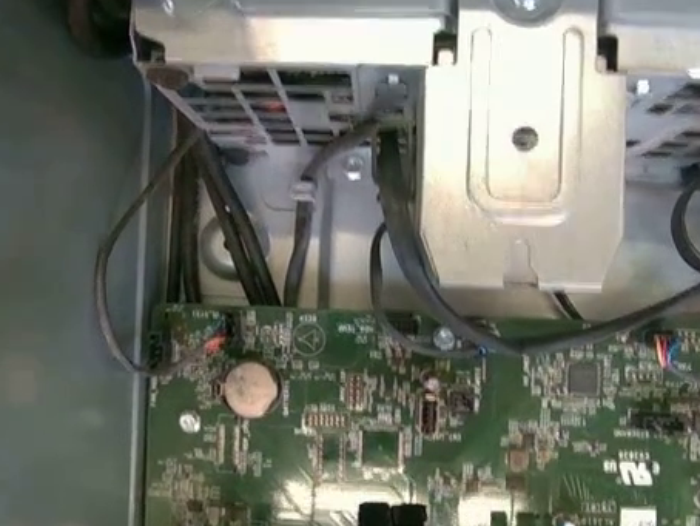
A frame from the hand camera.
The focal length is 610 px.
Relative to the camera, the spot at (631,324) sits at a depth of 8 inches.
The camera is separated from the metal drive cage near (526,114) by 6 inches.
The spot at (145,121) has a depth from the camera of 9 inches.
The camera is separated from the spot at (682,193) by 9 inches.
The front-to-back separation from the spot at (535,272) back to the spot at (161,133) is 3 inches.
